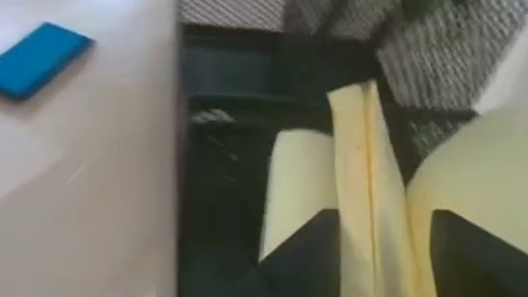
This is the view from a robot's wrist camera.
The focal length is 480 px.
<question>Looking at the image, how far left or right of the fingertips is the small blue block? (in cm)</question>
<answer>left: 13.6 cm</answer>
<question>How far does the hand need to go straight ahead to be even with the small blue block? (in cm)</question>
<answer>9.8 cm</answer>
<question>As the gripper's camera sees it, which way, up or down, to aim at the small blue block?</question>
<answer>up</answer>
